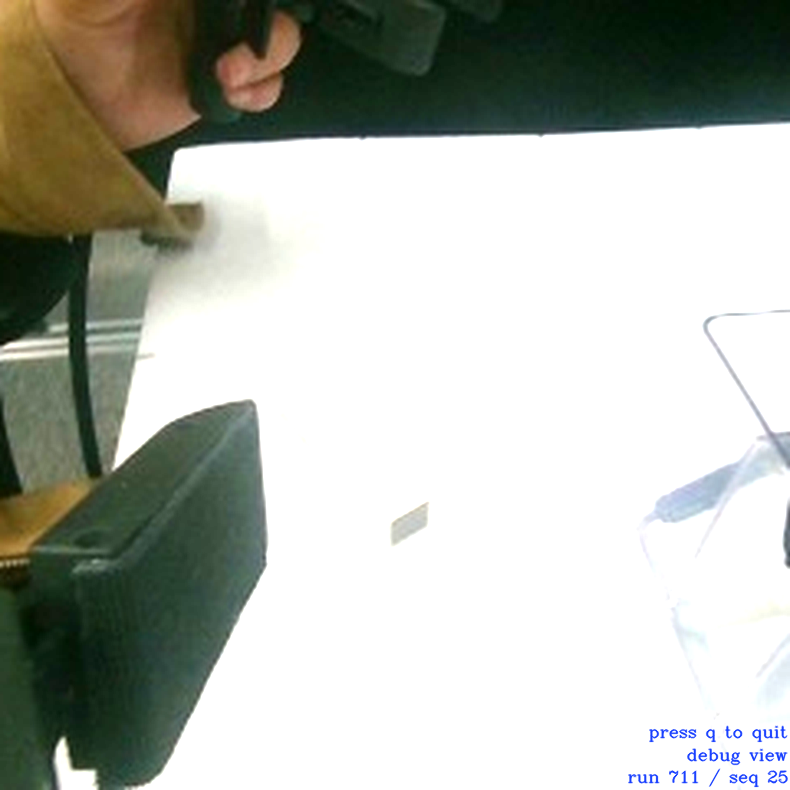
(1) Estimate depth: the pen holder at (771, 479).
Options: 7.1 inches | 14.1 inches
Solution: 7.1 inches
